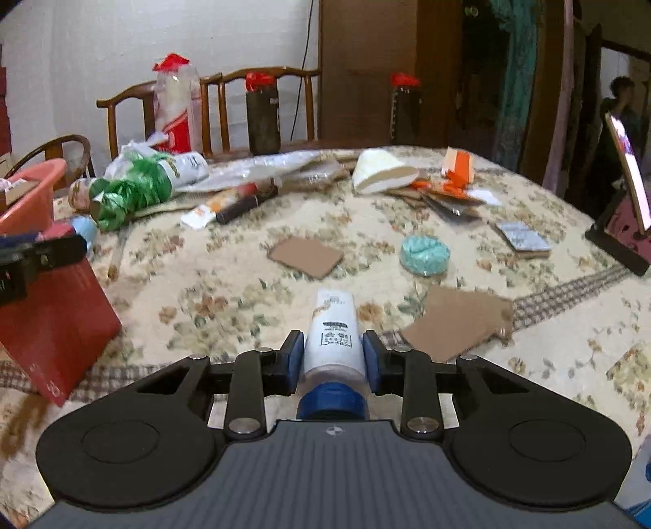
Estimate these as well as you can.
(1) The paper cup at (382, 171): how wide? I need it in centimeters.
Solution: Something like 7.5 cm.
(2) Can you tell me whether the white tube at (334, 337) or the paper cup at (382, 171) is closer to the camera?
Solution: It's the white tube.
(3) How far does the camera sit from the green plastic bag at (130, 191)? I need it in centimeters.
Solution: 32.8 cm, roughly.
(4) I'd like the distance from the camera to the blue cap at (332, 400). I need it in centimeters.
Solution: I'd say 9.5 cm.
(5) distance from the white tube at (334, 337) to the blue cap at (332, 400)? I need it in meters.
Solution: Best guess: 0.032 m.
